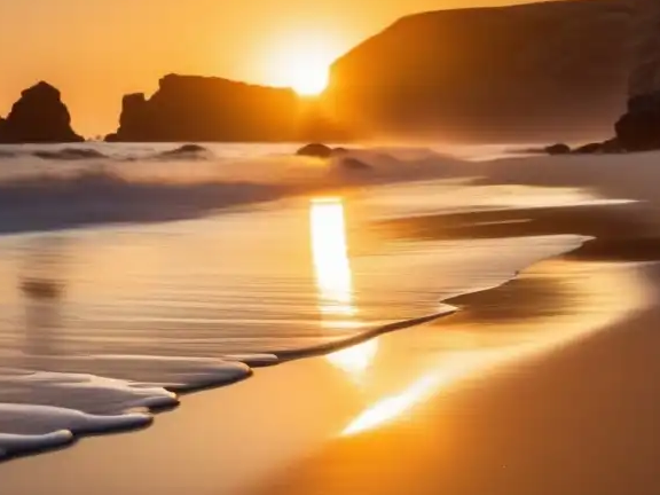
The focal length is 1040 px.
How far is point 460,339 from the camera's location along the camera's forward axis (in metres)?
4.33

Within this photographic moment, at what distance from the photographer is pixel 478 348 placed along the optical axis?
4110mm

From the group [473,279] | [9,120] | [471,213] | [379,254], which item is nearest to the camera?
[473,279]

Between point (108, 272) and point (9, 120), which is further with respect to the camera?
point (9, 120)

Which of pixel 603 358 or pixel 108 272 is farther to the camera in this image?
pixel 108 272

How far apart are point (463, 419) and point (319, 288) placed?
9.86 feet

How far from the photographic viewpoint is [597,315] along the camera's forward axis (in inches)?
190

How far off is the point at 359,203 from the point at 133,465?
14919 mm

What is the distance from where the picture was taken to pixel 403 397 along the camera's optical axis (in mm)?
3347

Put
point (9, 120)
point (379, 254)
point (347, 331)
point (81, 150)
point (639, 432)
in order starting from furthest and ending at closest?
point (9, 120) → point (81, 150) → point (379, 254) → point (347, 331) → point (639, 432)

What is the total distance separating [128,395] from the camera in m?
3.31

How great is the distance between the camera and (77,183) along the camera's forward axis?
2191 centimetres

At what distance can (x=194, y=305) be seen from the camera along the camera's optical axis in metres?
5.30

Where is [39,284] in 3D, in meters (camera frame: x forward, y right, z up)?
(6.27, -1.78, -0.23)

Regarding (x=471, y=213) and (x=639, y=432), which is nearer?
(x=639, y=432)

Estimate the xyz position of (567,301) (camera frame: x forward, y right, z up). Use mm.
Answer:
(5299, 1183, -269)

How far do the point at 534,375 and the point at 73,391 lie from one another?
155 cm

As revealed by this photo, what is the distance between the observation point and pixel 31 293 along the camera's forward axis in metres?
5.82

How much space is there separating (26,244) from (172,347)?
599 cm

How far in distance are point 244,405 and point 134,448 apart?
0.57m

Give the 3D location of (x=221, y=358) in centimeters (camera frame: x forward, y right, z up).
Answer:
(396, -41, -42)

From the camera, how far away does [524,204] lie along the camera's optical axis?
46.7 ft

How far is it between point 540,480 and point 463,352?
1.60 m
